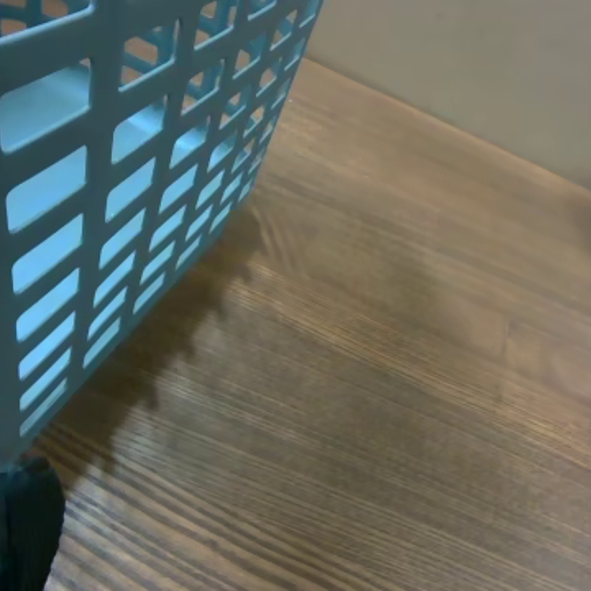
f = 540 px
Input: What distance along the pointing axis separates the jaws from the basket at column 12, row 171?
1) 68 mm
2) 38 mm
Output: 2
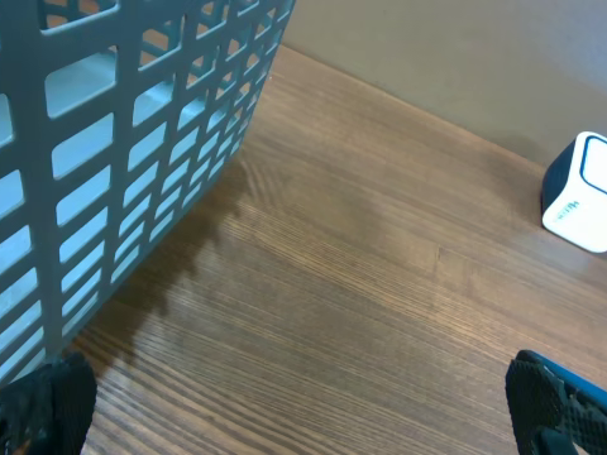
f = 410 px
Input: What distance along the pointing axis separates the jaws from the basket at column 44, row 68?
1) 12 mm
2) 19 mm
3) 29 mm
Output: 3
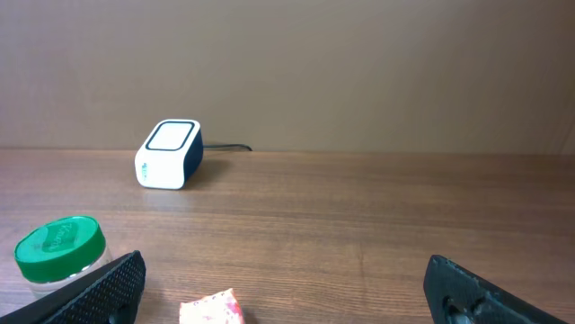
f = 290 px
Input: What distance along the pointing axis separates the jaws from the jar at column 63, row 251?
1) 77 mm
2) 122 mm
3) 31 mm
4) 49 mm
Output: 2
